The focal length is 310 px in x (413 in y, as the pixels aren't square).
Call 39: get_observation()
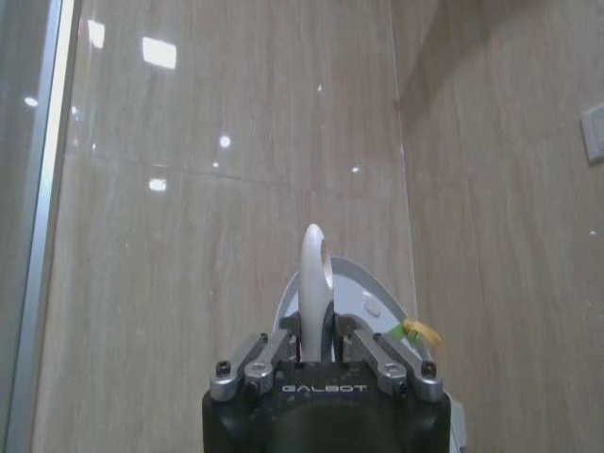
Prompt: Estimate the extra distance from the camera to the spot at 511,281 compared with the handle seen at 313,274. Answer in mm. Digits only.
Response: 623

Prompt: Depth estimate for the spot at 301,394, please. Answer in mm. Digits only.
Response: 133

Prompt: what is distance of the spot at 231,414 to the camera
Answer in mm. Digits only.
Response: 131

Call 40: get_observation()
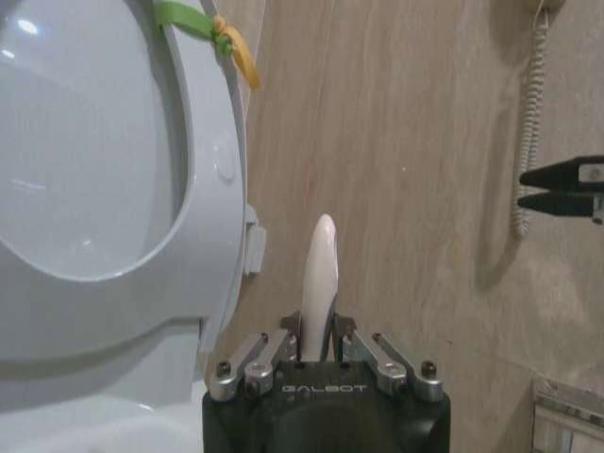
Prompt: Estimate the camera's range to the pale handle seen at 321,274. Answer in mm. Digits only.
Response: 200

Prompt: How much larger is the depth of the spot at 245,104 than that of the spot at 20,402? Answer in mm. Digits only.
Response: 613

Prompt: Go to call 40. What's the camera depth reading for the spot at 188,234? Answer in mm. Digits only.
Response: 369

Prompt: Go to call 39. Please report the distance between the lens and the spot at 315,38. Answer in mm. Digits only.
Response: 1172

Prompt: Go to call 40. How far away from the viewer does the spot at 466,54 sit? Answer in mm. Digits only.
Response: 576

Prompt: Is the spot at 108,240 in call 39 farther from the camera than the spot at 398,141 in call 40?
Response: yep

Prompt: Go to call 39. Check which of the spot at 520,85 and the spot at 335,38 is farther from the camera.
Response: spot at 335,38

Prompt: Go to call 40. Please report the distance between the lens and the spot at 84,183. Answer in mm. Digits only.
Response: 344

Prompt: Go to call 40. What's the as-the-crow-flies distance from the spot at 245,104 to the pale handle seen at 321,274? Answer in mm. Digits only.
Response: 793

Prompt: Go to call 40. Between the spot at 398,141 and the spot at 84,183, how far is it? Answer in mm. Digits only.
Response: 542

